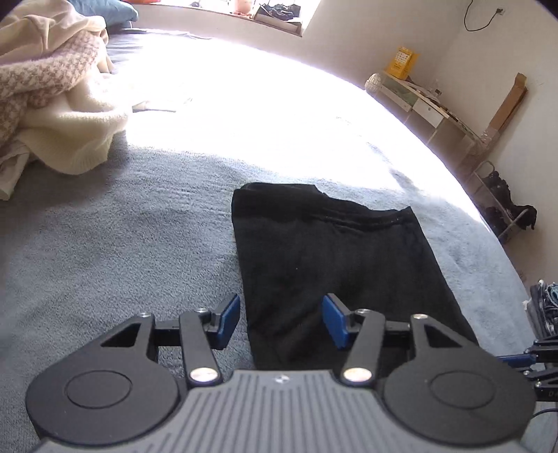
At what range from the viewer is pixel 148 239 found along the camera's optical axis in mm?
193

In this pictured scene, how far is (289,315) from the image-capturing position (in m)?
0.18

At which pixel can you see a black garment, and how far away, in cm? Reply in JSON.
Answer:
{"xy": [331, 261], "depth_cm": 23.2}

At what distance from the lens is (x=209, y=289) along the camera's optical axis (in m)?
0.18

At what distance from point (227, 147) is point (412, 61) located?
195.1cm

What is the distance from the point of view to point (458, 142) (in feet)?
4.51

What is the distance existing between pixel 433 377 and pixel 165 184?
0.26m

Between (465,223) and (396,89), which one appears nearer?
(465,223)

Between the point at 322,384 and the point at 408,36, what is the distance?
2349 mm

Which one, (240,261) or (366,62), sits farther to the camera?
(366,62)

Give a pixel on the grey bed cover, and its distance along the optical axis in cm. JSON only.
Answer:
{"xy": [105, 244], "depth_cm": 17.3}

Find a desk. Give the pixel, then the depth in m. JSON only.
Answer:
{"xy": [429, 101], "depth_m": 1.302}

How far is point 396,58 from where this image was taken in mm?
1490

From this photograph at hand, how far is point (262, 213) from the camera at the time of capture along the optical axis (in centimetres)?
24.0

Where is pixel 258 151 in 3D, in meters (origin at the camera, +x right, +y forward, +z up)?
(-0.030, 0.337, 0.119)

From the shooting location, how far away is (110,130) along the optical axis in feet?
0.69

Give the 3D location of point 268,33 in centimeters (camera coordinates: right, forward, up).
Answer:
(-8.5, 140.6, 144.6)

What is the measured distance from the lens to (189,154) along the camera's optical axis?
28.1 cm

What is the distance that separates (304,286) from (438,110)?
1638 millimetres

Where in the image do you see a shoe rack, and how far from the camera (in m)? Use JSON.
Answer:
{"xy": [496, 204], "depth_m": 1.149}

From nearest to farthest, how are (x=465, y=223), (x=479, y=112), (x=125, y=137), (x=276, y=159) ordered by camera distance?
(x=125, y=137) → (x=276, y=159) → (x=465, y=223) → (x=479, y=112)
